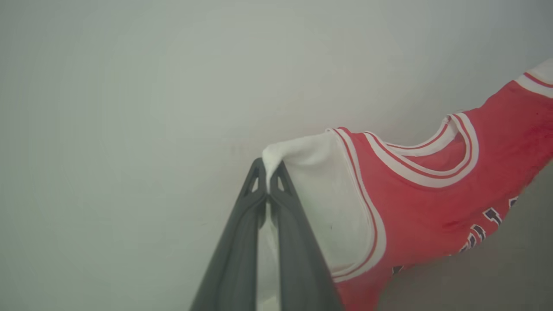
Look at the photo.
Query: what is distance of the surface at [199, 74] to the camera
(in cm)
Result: 27.4 centimeters
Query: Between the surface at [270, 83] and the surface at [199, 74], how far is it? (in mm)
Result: 95 millimeters
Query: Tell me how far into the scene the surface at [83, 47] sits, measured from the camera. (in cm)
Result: 23.3 centimeters
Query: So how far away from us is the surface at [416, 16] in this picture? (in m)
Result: 0.304 meters
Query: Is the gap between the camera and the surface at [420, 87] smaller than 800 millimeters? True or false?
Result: true
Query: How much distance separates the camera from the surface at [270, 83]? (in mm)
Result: 300 millimeters
